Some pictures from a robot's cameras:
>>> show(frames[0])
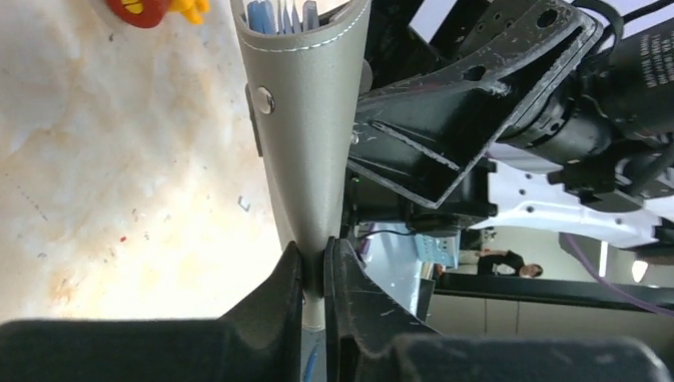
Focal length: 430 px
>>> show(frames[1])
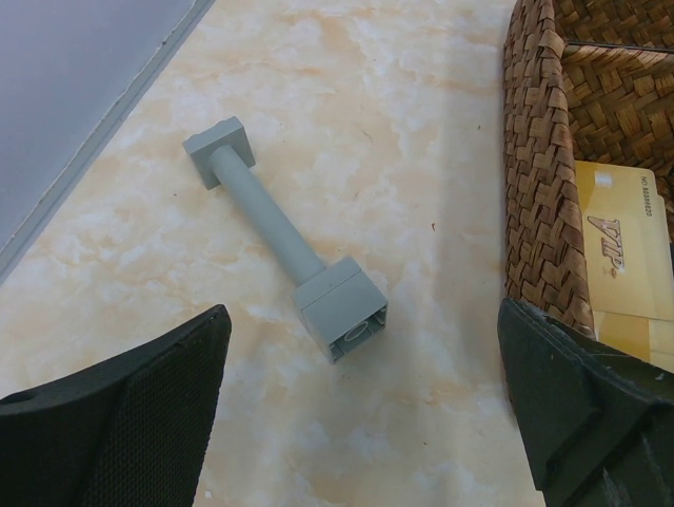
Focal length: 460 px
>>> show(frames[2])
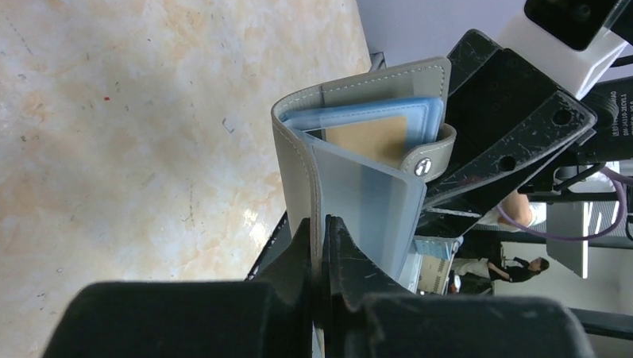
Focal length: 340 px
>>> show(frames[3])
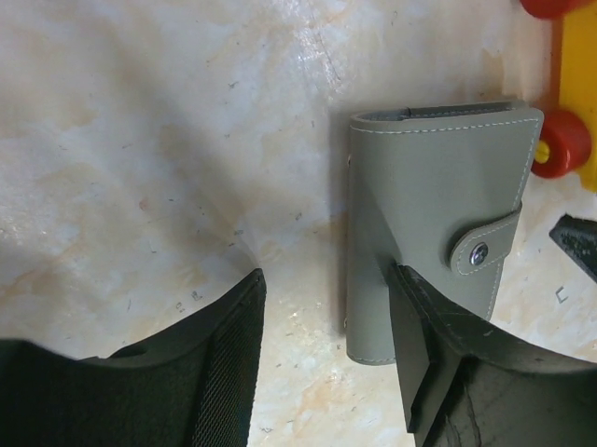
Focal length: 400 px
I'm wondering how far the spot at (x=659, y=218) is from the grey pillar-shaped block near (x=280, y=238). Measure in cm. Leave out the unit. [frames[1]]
18.7
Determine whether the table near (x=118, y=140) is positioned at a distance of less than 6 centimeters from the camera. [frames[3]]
no
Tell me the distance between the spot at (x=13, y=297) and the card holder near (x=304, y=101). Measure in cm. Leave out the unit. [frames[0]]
13.4
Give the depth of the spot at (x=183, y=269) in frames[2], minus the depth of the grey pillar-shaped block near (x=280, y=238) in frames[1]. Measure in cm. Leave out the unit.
4.5
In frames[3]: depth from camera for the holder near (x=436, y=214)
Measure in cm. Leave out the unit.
14.2
